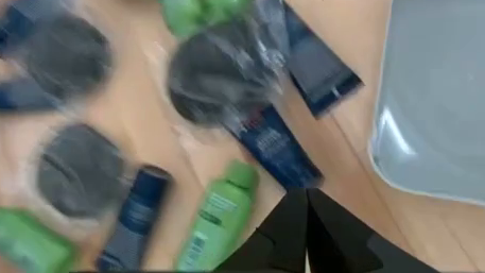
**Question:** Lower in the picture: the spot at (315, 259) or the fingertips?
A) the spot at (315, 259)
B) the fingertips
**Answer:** A)

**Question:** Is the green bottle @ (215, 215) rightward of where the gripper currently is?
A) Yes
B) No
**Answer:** B)

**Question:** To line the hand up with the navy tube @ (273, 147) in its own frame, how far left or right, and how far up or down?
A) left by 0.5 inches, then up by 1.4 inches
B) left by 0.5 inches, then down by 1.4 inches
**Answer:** B)

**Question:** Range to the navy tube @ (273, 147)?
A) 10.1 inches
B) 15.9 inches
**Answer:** A)

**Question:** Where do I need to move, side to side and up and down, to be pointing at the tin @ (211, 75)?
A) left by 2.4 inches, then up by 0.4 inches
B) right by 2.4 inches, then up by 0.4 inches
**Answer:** A)

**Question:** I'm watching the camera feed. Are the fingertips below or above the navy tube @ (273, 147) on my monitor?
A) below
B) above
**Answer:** A)

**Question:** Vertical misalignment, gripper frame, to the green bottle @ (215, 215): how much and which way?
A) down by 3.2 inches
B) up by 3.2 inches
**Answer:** A)

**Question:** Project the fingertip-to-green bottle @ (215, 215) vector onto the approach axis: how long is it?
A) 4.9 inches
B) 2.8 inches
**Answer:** A)

